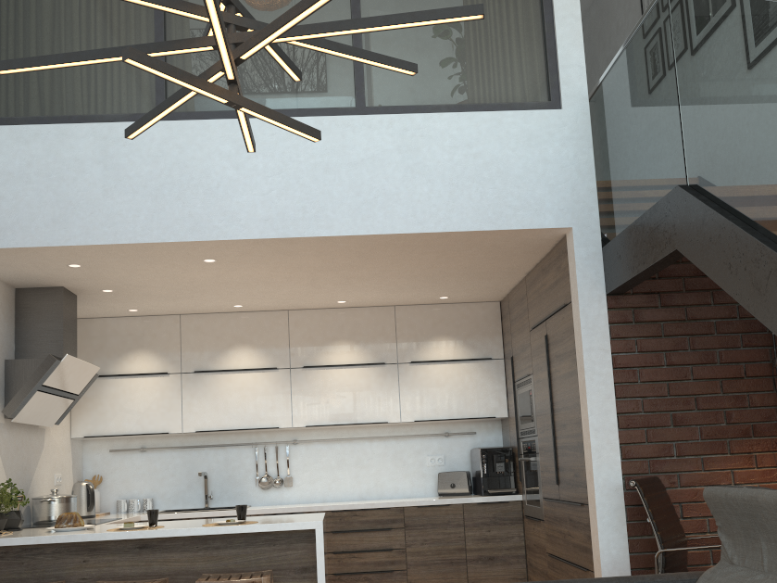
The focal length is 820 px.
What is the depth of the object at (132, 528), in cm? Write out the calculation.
Endpoints: (107, 529), (164, 527)
Actual size ≈ 31.5 cm
Size in the image = √((164 - 107)² + (529 - 527)²) = 57 px
Distance = focal length × actual size / size in the image = 820 × 31.5 / 57 = 453.2 cm
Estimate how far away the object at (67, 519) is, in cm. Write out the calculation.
Endpoints: (54, 526), (84, 524)
Actual size ≈ 17.2 cm
Size in the image = √((84 - 54)² + (526 - 524)²) = 30 px
Distance = focal length × actual size / size in the image = 820 × 17.2 / 30 = 470.1 cm
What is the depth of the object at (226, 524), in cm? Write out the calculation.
Endpoints: (203, 524), (257, 521)
Actual size ≈ 29.7 cm
Size in the image = √((257 - 203)² + (524 - 521)²) = 54 px
Distance = focal length × actual size / size in the image = 820 × 29.7 / 54 = 451.0 cm
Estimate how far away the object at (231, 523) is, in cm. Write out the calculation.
Endpoints: (216, 523), (247, 521)
Actual size ≈ 17.3 cm
Size in the image = √((247 - 216)² + (523 - 521)²) = 31 px
Distance = focal length × actual size / size in the image = 820 × 17.3 / 31 = 457.6 cm
